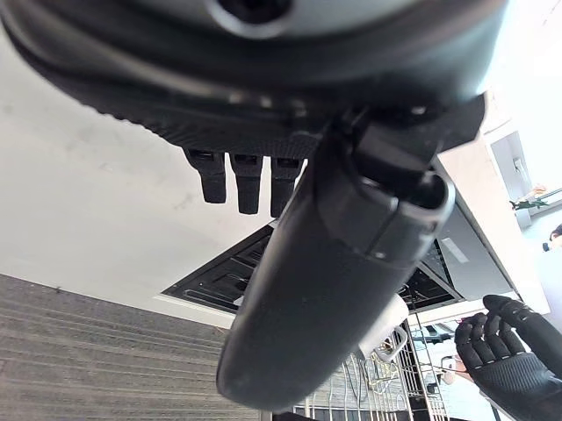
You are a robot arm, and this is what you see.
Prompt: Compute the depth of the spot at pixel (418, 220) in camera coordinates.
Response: 53 mm.

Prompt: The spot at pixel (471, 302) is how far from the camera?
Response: 755 mm.

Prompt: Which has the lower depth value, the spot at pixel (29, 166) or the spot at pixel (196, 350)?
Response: The spot at pixel (29, 166).

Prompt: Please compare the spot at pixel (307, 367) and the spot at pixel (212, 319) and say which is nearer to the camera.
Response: The spot at pixel (307, 367).

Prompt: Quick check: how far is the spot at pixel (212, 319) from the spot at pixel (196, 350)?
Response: 90 mm.

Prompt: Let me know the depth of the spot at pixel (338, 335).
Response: 74 mm.

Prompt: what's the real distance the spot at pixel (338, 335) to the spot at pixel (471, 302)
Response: 862 mm.

